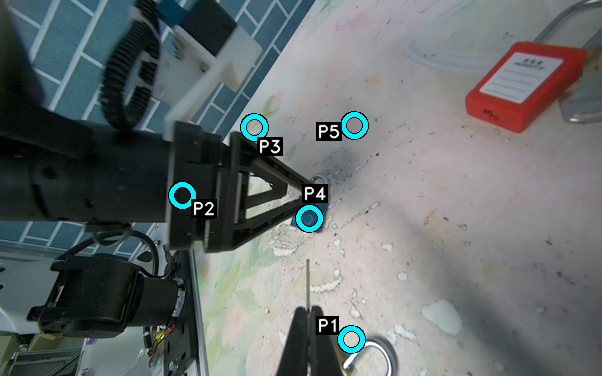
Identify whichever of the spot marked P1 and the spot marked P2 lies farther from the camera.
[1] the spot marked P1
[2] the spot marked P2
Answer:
[1]
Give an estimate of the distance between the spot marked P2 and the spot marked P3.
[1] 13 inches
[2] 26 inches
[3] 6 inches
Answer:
[1]
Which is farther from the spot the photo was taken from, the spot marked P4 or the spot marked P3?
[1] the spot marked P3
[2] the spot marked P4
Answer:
[1]
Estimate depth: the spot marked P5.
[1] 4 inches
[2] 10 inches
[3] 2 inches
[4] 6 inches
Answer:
[2]
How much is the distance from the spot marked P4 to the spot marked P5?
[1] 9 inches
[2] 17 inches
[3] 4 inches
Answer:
[3]
